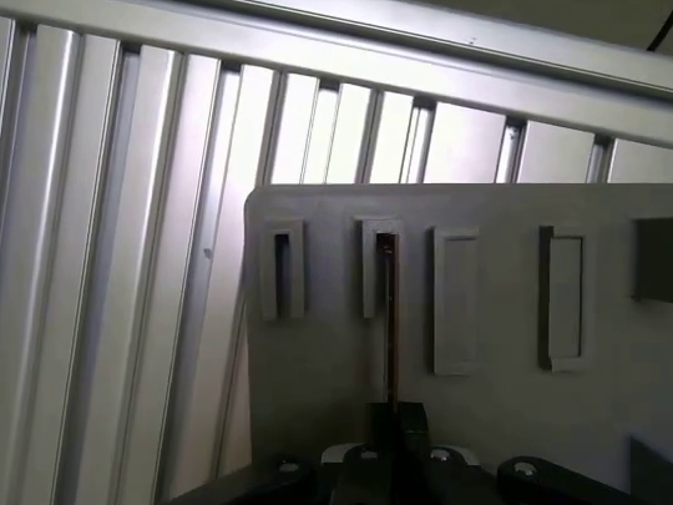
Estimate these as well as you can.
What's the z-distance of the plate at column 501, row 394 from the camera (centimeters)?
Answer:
19.9 centimeters
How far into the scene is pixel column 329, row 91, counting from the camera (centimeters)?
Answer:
20.2 centimeters
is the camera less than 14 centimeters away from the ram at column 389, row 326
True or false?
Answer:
false
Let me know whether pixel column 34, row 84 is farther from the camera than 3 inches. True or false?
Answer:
true
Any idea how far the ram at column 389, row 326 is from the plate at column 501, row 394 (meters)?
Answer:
0.059 meters
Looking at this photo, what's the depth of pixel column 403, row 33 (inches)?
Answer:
7.8 inches
